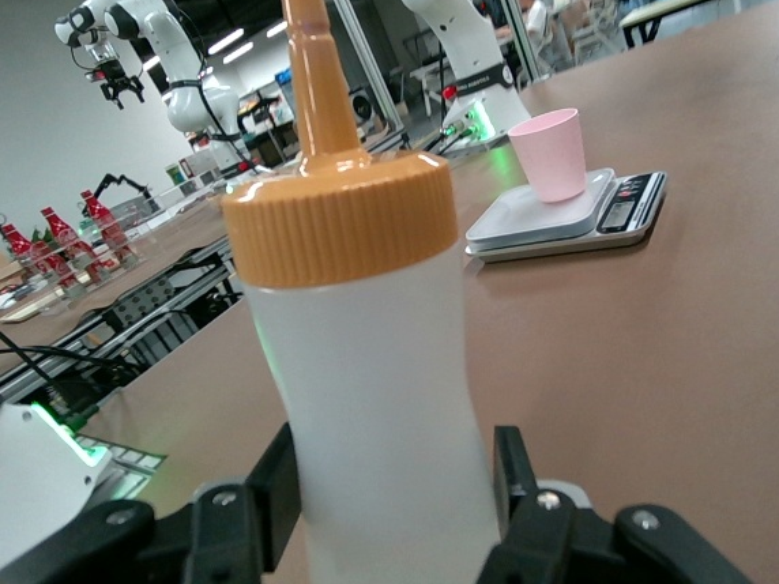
Compare the scale with the orange cap: which one is closer to the camera?
=> the orange cap
Compare the pink cup with the bottle at x=346, y=251: which one is closer to the camera?
=> the bottle
Check whether the width of the pink cup is under 3 centimetres.
=> no
how far apart the scale at x=616, y=210 and the orange cap at x=358, y=215
A rough figure will do. Say it as you would aloud.
=> forty-eight centimetres
